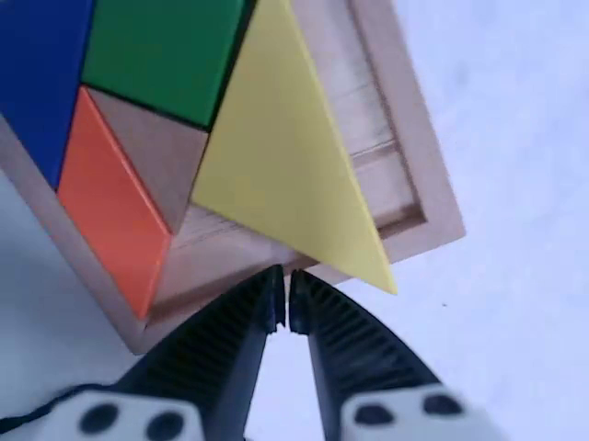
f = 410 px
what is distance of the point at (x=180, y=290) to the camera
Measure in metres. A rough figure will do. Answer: 0.14 m
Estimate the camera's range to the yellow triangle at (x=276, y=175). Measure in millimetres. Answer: 120 mm
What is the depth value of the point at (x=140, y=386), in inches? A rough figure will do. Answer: 3 in
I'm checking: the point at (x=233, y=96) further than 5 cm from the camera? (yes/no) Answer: yes
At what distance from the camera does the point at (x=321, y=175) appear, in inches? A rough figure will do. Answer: 5 in
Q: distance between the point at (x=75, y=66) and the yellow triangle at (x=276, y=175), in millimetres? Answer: 60 mm
